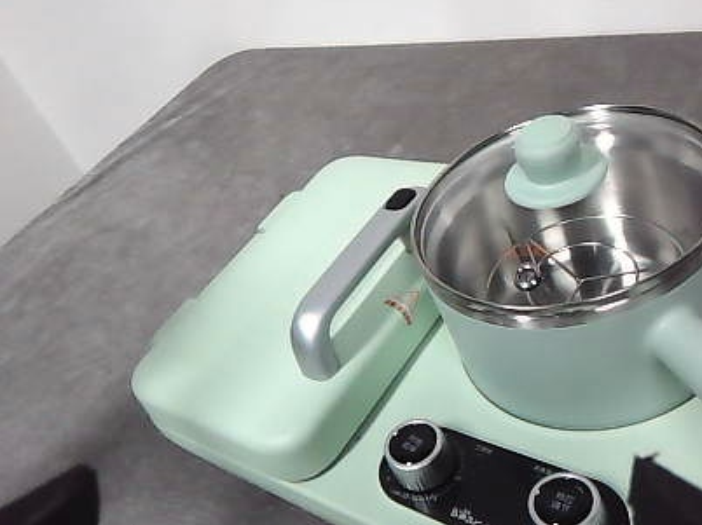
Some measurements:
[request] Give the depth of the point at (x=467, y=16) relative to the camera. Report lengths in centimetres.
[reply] Approx. 88.1 cm.
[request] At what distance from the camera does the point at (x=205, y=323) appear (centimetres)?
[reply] Approx. 52.3 cm.
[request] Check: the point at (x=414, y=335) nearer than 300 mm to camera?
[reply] No.
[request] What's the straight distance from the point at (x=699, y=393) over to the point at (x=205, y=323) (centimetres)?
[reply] Approx. 31.2 cm.
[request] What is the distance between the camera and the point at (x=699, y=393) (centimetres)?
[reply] Approx. 33.0 cm.
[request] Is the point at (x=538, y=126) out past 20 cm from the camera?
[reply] Yes.
